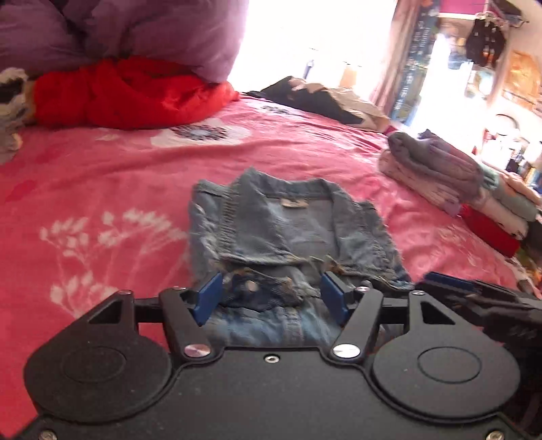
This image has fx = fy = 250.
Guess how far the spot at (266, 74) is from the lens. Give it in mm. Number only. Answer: 2889
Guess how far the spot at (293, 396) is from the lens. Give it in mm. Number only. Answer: 45
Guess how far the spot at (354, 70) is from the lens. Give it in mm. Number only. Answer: 2722
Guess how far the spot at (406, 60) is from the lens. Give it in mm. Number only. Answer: 1703
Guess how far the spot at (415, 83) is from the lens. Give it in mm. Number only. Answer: 1680
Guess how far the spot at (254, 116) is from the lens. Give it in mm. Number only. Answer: 660
